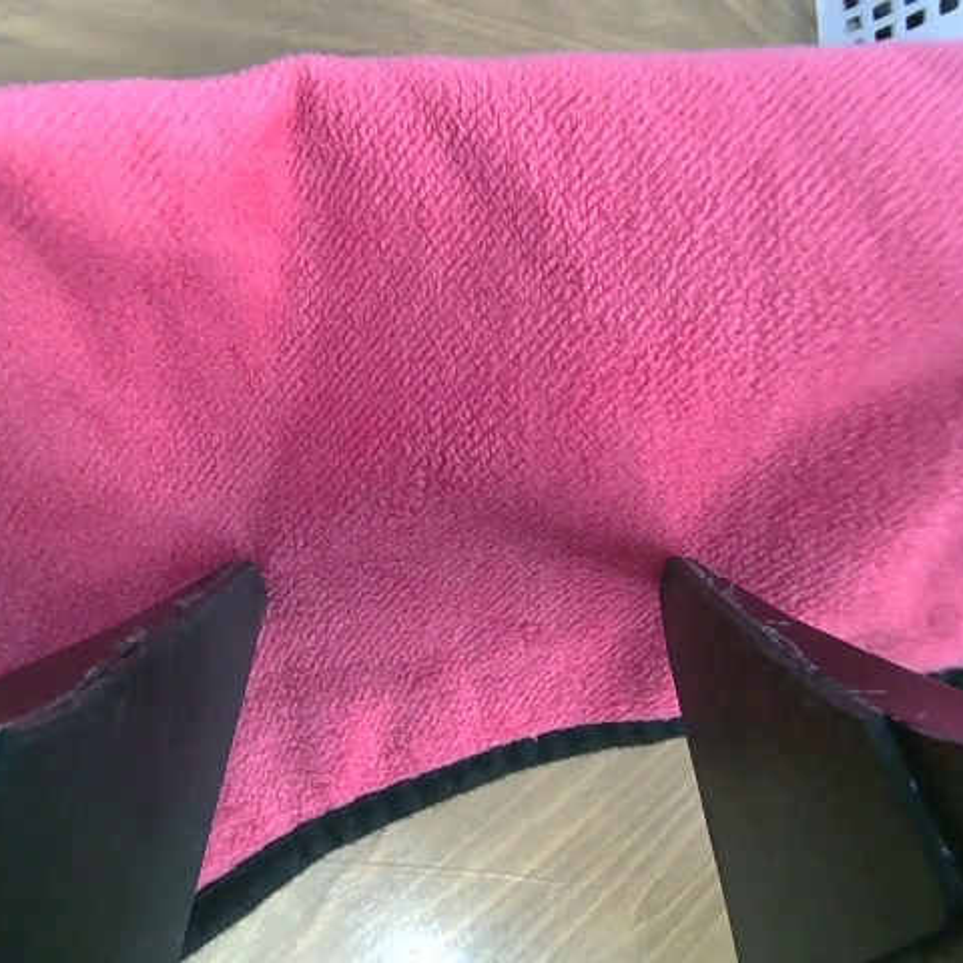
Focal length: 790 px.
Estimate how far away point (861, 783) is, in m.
0.076
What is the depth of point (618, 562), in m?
0.149
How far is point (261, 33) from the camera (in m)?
0.162
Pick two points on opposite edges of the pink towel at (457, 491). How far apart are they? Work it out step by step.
Physical size ≈ 12.8 cm
Endpoints: (449, 61), (463, 757)
Size in pixels = √((463 − 449)² + (757 − 61)²) = 696 px
